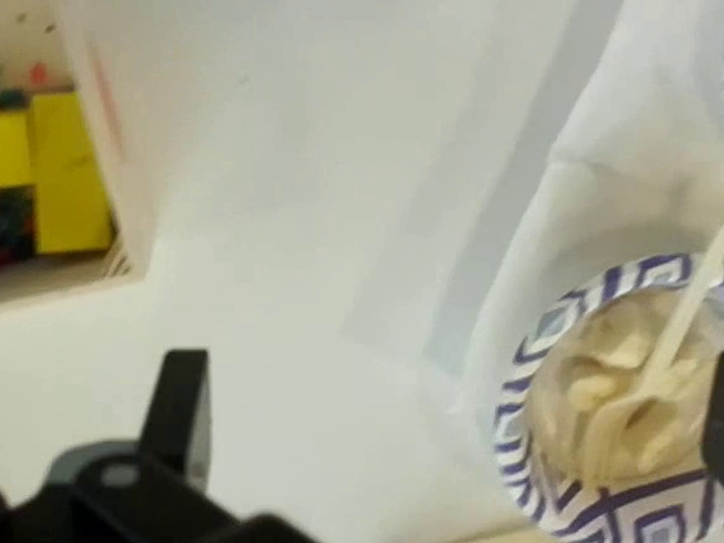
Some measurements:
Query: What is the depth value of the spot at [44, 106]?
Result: The z-distance from the camera to the spot at [44, 106] is 36.1 centimetres.
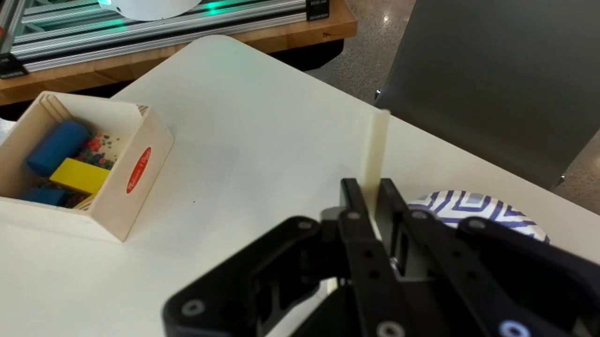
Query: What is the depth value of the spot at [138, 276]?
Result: The z-distance from the camera to the spot at [138, 276] is 32.1 centimetres.
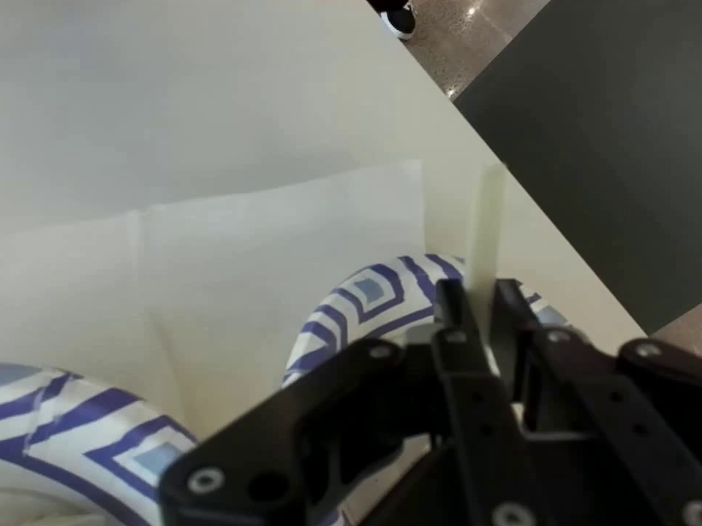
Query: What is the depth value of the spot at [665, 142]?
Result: The z-distance from the camera to the spot at [665, 142] is 59.2 centimetres.
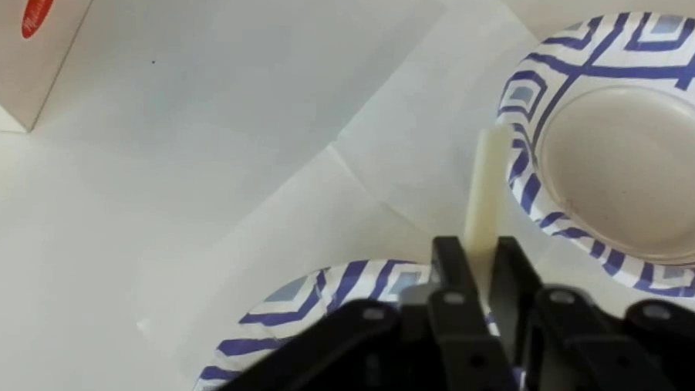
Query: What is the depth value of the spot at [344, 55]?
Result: The z-distance from the camera to the spot at [344, 55] is 33.1 centimetres.
